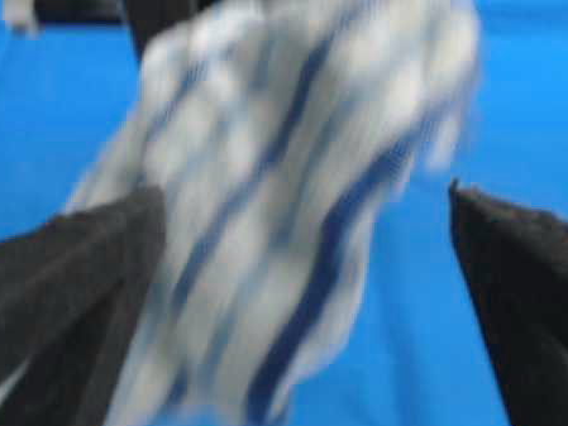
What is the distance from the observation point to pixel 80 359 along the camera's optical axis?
13.5 centimetres

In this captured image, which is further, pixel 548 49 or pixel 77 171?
pixel 548 49

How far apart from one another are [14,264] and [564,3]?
0.660m

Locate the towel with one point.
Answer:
[285, 183]

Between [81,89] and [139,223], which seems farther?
[81,89]

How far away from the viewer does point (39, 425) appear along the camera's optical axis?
127 mm

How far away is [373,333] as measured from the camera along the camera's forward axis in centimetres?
45.5

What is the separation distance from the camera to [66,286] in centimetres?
11.7

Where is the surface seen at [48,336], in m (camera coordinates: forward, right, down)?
(0.113, -0.033, 0.017)

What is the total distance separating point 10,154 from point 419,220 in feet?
0.917

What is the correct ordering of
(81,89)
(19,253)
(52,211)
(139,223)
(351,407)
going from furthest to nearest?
(81,89)
(52,211)
(351,407)
(139,223)
(19,253)

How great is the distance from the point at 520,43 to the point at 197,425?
0.423 meters

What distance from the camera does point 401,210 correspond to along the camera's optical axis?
1.712ft

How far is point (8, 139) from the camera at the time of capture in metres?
0.562

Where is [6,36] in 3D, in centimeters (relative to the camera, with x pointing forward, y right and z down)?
(65.2, -22.6, -14.4)

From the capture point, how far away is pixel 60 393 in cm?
13.1

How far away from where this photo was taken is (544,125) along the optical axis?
1.919ft

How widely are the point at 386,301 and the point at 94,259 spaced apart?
0.358 metres
